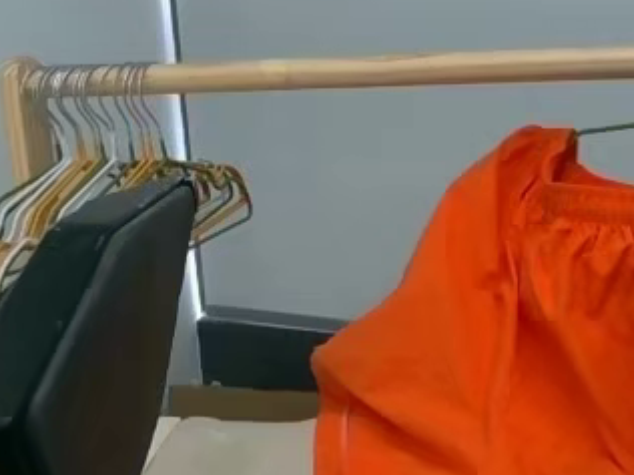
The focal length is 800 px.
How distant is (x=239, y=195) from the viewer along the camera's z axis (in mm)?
895

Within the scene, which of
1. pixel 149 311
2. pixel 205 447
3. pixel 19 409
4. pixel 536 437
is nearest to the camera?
pixel 19 409

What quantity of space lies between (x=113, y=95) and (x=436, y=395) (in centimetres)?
39.0

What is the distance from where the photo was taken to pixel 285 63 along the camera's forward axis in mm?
718

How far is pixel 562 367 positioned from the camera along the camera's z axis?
1.883ft

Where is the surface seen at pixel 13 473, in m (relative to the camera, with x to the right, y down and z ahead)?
(-0.025, 0.019, 0.070)

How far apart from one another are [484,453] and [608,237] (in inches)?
7.11

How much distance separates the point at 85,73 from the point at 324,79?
21.8 cm

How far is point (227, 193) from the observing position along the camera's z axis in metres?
0.883

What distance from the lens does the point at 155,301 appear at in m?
0.091

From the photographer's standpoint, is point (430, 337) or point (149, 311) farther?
point (430, 337)

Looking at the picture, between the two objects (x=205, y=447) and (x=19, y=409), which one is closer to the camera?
(x=19, y=409)

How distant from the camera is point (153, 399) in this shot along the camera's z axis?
94 millimetres

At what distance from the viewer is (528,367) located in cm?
59.7

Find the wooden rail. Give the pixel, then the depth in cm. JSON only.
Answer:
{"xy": [404, 67], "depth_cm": 69.2}

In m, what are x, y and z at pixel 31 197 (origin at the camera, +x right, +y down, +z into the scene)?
(-0.254, -0.038, 0.729)

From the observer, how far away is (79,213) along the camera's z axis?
0.294ft

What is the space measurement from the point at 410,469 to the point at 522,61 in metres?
0.336
